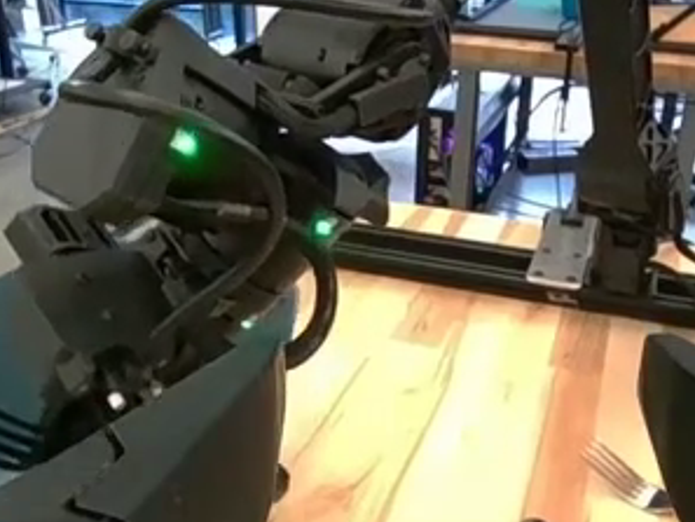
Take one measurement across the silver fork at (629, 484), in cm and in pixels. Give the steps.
Physical span ≈ 6.0 cm
Opposite edges: (586, 451), (664, 511)
Span in the image = √((664 − 586)² + (511 − 451)²) = 98 px
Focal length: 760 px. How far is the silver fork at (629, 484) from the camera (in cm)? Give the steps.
Depth = focal length × physical span ÷ span in the image = 760 × 6.0 ÷ 98 = 46.5 cm
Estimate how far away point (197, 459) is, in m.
0.07
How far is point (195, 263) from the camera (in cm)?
31.6
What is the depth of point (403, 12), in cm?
31.5
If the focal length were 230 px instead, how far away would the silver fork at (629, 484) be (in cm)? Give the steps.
Depth = focal length × physical span ÷ span in the image = 230 × 6.0 ÷ 98 = 14.1 cm
